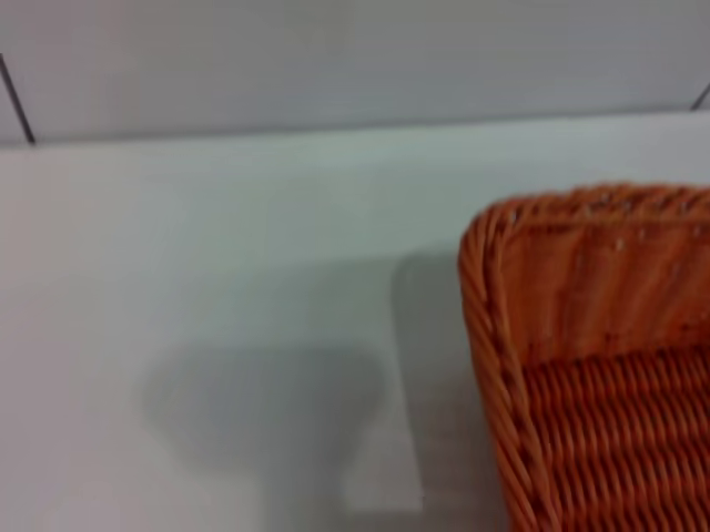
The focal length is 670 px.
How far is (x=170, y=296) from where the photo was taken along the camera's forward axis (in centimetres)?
37.5

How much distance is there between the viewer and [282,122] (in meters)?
0.446

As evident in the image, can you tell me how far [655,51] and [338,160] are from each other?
215mm

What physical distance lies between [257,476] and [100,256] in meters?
0.155

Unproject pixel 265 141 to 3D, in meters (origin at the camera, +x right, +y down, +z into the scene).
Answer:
(-0.054, -0.084, 0.444)

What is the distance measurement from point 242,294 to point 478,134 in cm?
20.1

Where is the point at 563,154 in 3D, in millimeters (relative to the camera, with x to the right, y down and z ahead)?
(145, -77, 459)

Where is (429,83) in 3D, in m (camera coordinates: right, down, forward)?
(0.053, -0.120, 0.437)

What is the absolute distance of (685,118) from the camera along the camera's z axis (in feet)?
1.600

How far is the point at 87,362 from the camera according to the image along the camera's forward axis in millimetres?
351

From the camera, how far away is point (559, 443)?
0.334m

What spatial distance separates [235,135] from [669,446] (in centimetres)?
31.1

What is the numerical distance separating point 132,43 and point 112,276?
0.130 metres

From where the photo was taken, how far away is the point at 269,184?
423 mm

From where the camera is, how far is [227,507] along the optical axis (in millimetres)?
321

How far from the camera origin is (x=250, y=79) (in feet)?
1.351

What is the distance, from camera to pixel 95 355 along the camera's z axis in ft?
1.161

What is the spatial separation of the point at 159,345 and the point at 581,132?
31.6 centimetres
